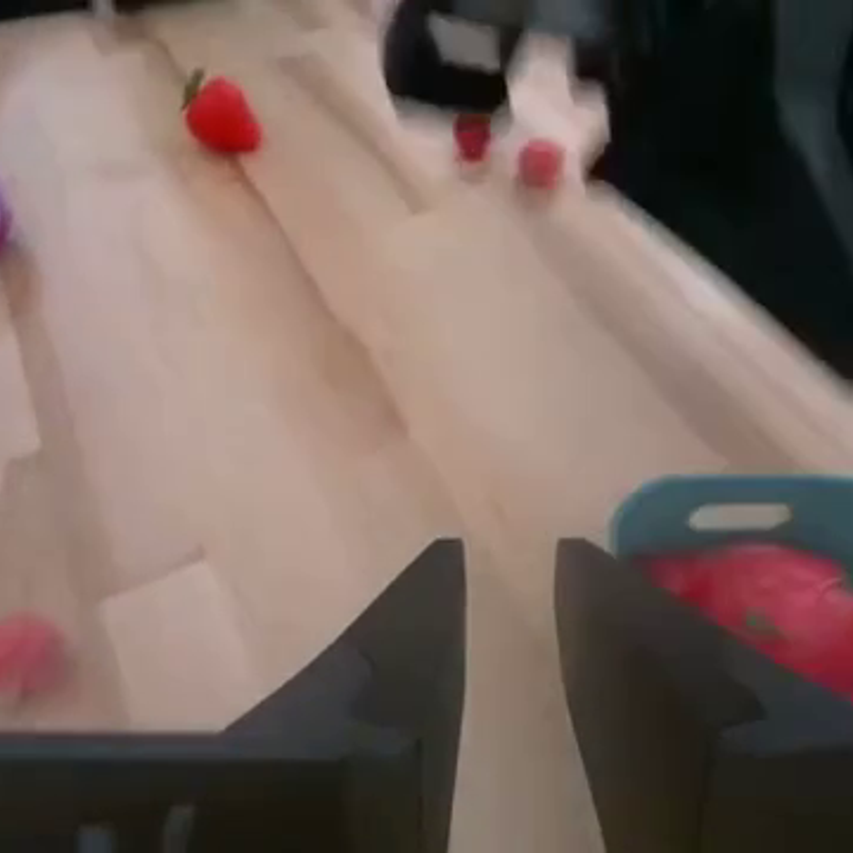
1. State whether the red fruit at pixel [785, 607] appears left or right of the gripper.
right
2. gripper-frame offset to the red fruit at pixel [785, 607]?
8.9cm right, 7.2cm down, 9.7cm forward.
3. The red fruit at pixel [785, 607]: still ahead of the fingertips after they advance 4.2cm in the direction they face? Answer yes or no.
Yes.
